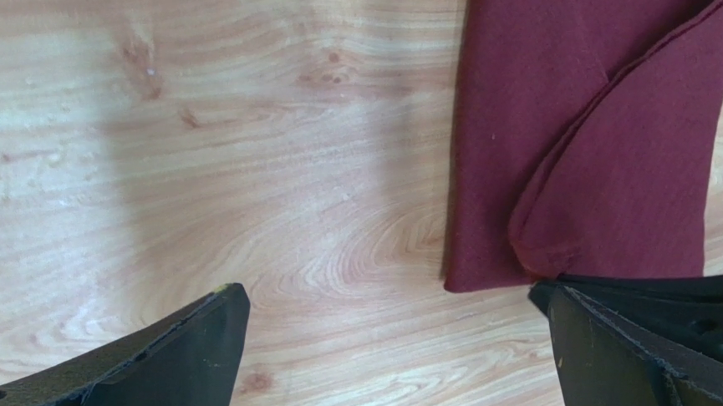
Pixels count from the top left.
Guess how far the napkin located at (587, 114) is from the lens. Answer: 34.3 centimetres.
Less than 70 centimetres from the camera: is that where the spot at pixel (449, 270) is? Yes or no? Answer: Yes.
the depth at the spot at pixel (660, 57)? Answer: 36.0 centimetres.
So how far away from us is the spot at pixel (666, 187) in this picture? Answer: 37.7 centimetres.
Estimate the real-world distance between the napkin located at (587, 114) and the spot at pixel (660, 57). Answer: 7.4 centimetres.
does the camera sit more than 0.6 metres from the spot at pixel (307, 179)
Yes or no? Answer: No.
